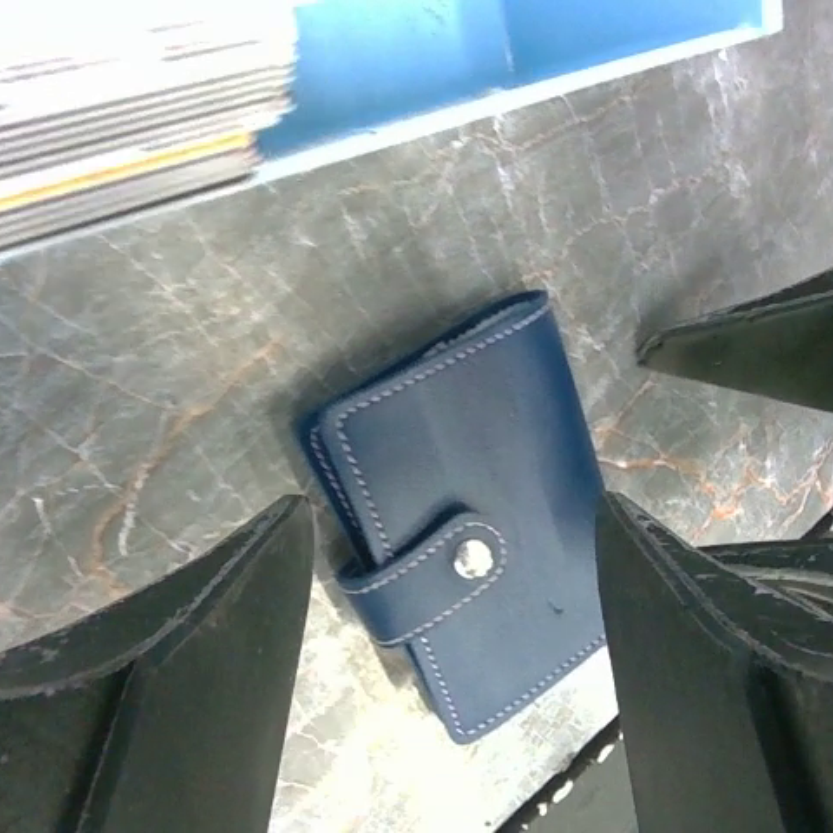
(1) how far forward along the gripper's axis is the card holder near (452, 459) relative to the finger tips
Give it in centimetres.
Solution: 3.1 centimeters
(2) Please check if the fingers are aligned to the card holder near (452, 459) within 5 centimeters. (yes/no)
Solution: yes
